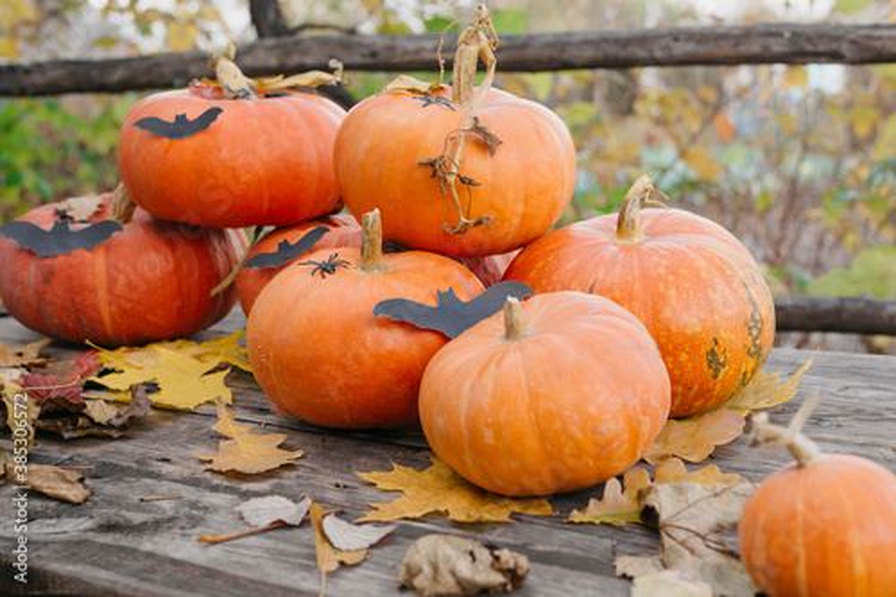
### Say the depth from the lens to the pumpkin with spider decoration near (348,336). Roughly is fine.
1.01 metres

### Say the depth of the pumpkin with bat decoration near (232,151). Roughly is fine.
1.20 metres

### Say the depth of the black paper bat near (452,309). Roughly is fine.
1.02 metres

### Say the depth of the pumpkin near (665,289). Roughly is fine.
1.06 metres

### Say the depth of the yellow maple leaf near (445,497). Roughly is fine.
0.93 metres

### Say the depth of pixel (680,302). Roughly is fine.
1.06 metres

